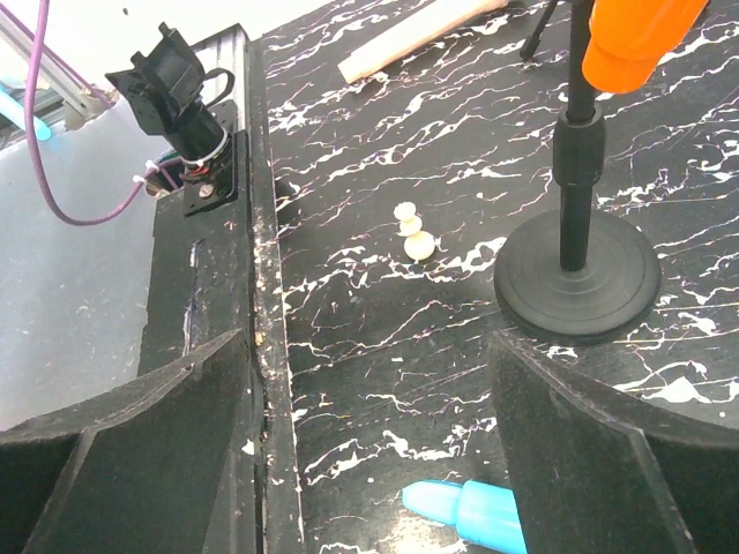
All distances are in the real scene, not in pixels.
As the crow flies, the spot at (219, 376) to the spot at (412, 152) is 37.6 cm.
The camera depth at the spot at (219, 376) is 12.2 cm.
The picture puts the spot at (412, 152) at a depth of 45.4 cm.
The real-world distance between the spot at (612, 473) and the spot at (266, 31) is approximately 84.6 cm.
